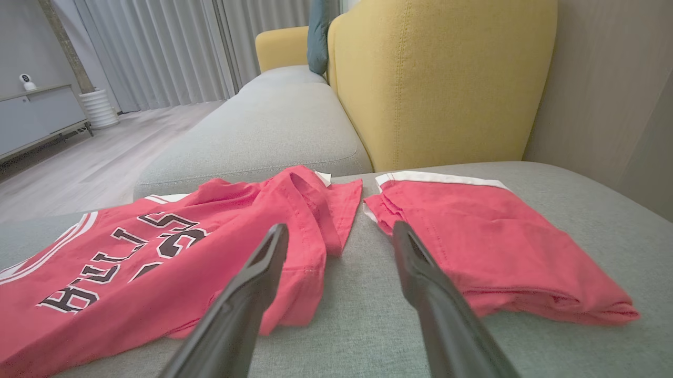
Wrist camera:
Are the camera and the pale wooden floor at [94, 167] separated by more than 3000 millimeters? no
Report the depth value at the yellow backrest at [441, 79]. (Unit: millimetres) 438 millimeters
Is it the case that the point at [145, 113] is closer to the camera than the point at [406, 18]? no
